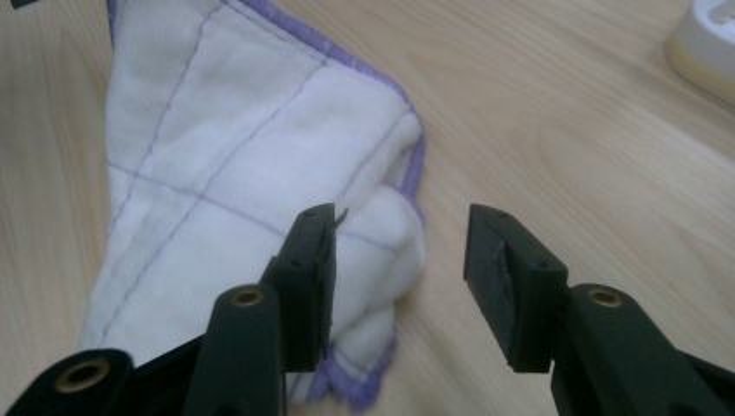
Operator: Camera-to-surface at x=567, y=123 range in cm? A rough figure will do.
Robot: 19
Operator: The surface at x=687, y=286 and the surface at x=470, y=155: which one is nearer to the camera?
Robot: surface at x=687, y=286
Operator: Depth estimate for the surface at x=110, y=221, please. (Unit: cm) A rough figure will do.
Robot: 16
